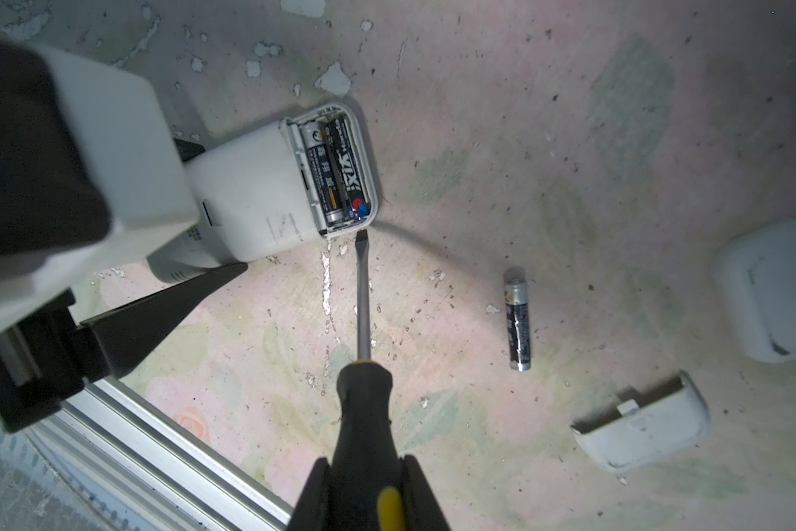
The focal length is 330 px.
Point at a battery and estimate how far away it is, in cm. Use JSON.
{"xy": [515, 286], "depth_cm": 15.3}
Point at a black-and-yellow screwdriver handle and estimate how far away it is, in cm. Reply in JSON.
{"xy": [364, 471], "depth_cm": 7.9}
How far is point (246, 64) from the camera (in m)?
0.16
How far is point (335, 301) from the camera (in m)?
0.18
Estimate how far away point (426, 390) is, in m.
0.18
